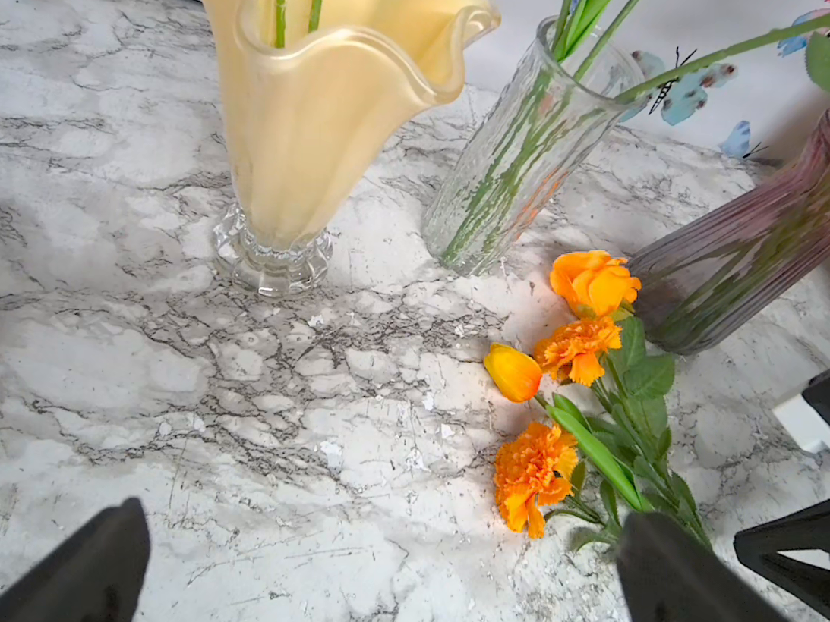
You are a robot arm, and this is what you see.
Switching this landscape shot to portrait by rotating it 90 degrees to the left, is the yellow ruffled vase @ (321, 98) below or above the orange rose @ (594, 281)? below
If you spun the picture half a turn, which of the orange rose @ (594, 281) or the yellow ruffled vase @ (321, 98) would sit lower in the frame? the yellow ruffled vase
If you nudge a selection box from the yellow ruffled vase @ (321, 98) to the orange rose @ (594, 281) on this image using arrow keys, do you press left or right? right
